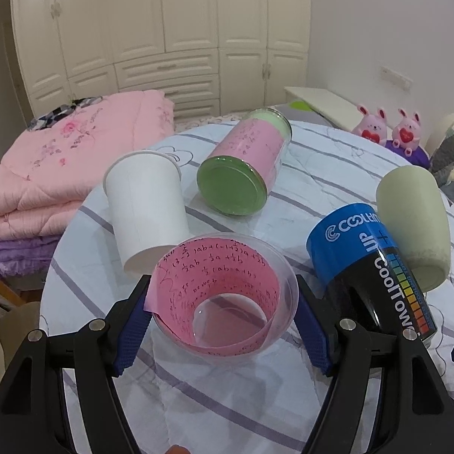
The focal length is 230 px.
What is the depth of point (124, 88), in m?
1.440
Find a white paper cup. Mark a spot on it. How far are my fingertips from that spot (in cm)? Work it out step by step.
Where the fingertips would meet: at (220, 278), depth ~ 13.1 cm
White paper cup: at (146, 211), depth ~ 15.2 cm
Ahead = object depth - fingertip depth = 15.2 - 13.1 = 2.1 cm
Right of the fingertips ~ -5.0 cm
Down from the fingertips ~ -3.9 cm
Total distance = sqrt(ahead**2 + right**2 + down**2) = sqrt(2.1**2 + (-5.0)**2 + (-3.9)**2) = 6.7 cm
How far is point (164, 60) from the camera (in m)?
1.375
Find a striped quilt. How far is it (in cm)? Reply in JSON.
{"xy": [233, 395], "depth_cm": 11.3}
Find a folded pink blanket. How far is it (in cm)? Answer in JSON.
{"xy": [64, 170], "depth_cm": 58.9}
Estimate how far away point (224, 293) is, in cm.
15.3
